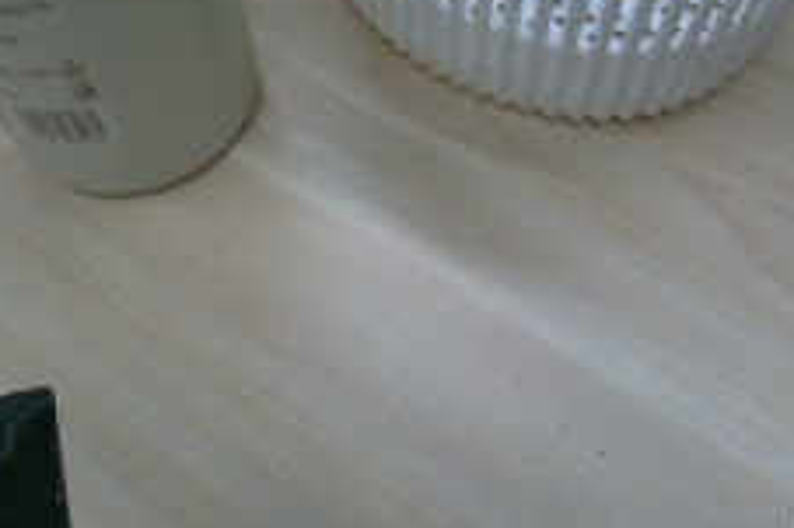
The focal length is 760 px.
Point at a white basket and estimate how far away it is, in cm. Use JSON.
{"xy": [592, 33], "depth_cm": 19.4}
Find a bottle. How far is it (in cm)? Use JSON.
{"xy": [92, 33], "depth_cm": 17.3}
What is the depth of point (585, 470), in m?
0.187
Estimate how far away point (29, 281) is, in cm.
21.6
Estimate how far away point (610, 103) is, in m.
0.216
